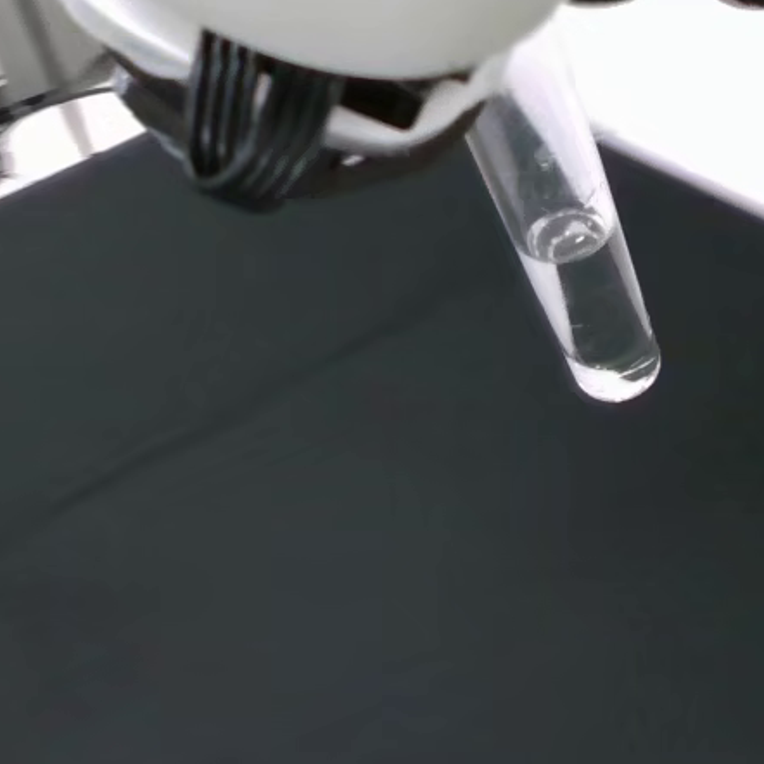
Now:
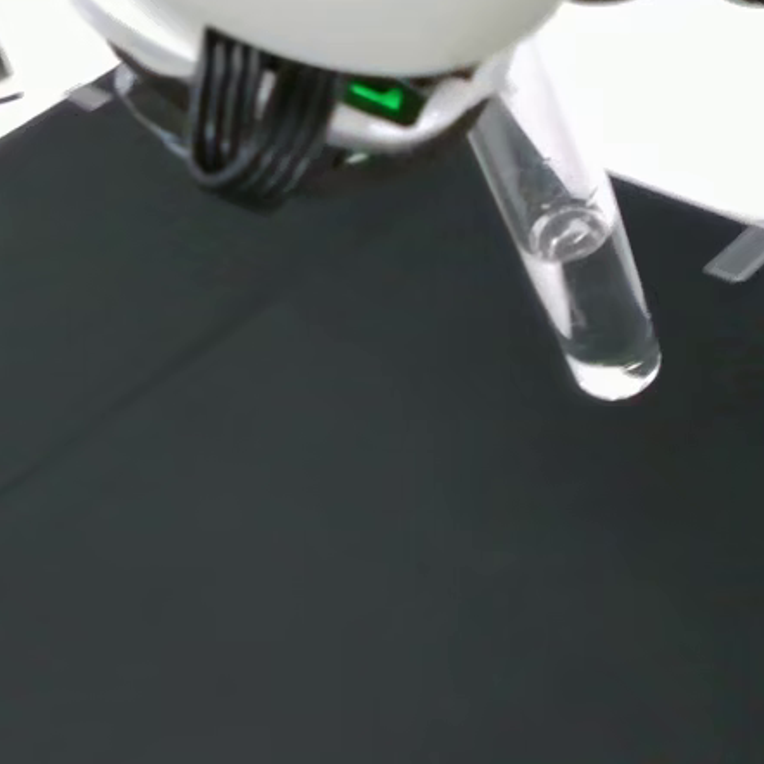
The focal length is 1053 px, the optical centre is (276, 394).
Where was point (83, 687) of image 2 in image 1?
[230, 646]
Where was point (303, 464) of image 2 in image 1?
[461, 465]
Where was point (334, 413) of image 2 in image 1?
[496, 420]
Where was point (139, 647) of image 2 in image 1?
[287, 616]
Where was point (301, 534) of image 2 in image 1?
[456, 533]
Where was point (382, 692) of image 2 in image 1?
[533, 697]
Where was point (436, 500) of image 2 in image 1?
[598, 519]
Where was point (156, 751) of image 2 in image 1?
[300, 718]
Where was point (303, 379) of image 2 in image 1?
[466, 383]
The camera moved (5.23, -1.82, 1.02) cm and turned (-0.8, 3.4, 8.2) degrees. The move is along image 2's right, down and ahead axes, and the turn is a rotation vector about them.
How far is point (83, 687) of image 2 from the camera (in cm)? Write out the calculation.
In image 1: (230, 646)
Lens distortion: small
Corrected for the turn = (230, 646) rotated by (0.8, -3.4, -8.2) degrees = (203, 640)
Parallax in x = 203 - 83 = 120 px
Pixels from centre = 203 - 276 = -73 px
Depth = (focal length * move right - pixels from centre * move ahead) / parallax = (1053 * 5.23 - (-73) * 1.02) / 120 = (5507.19 - (-74.46)) / 120 = 5581.65 / 120 = 46.5 cm
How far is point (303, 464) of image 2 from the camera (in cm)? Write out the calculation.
In image 1: (461, 465)
Lens distortion: small
Corrected for the turn = (461, 465) rotated by (0.8, -3.4, -8.2) degrees = (404, 427)
Parallax in x = 404 - 303 = 101 px
Pixels from centre = 404 - 276 = 128 px
Depth = (focal length * move right - pixels from centre * move ahead) / parallax = (1053 * 5.23 - 128 * 1.02) / 101 = (5507.19 - 130.56) / 101 = 5376.63 / 101 = 53.2 cm
